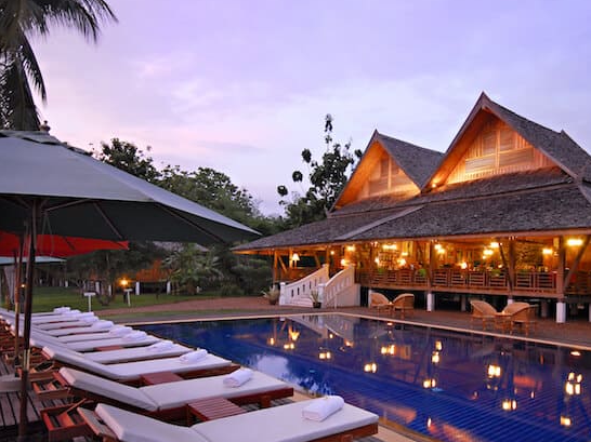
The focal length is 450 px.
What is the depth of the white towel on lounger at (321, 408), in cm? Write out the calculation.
Opposite edges: (304, 418), (341, 397)
Actual size ≈ 34.8 cm
Size in the image = √((341 - 304)² + (418 - 397)²) = 43 px
Depth = focal length · actual size / size in the image = 450 · 34.8 / 43 = 364.2 cm
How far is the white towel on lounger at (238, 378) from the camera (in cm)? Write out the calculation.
Opposite edges: (225, 385), (252, 370)
Actual size ≈ 33.9 cm
Size in the image = √((252 - 225)² + (385 - 370)²) = 31 px
Depth = focal length · actual size / size in the image = 450 · 33.9 / 31 = 492.1 cm
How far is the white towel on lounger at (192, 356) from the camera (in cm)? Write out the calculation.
Opposite edges: (180, 360), (206, 350)
Actual size ≈ 38.0 cm
Size in the image = √((206 - 180)² + (360 - 350)²) = 28 px
Depth = focal length · actual size / size in the image = 450 · 38.0 / 28 = 610.7 cm
